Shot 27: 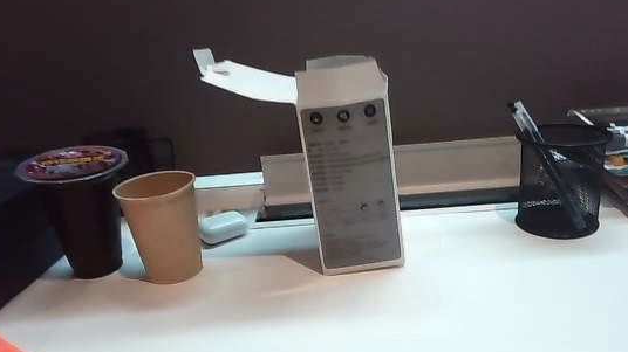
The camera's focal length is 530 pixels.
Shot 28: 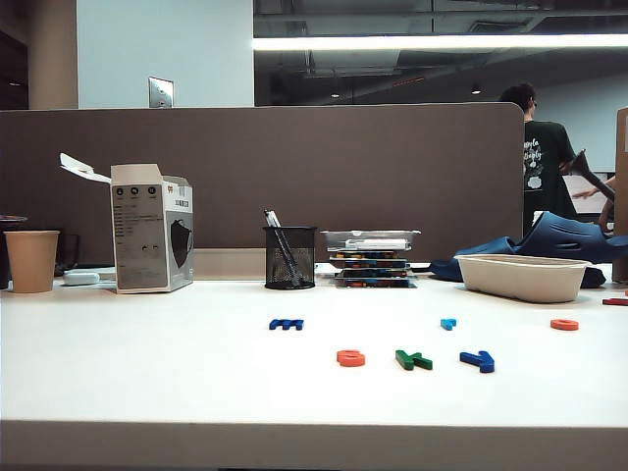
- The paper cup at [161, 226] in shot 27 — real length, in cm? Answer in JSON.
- {"result_cm": 11.2}
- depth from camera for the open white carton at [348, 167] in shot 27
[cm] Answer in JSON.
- {"result_cm": 46.7}
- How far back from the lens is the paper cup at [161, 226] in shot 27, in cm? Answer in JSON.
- {"result_cm": 49.0}
